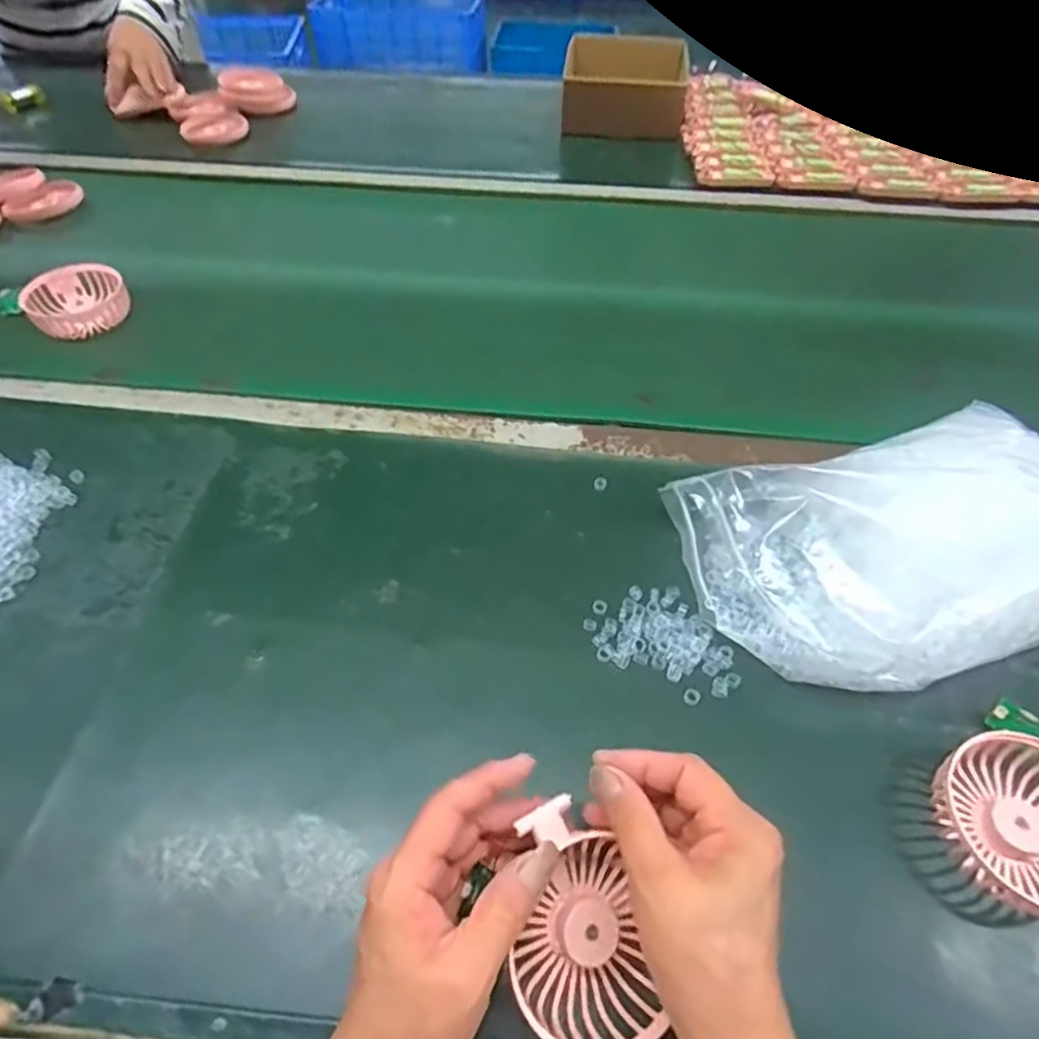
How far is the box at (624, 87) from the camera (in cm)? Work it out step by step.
Edges: (562, 85), (687, 85)
Actual size: about 18.7 cm
Size in the image = 687 - 562 = 125 px
Focal length: about 650 px
Distance = focal length * actual size / size in the image = 650 * 18.7 / 125 = 97.2 cm
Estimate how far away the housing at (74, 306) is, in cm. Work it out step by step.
Edges: (17, 301), (131, 301)
Actual size: about 11.1 cm
Size in the image = 131 - 17 = 114 px
Distance = focal length * actual size / size in the image = 650 * 11.1 / 114 = 63.3 cm
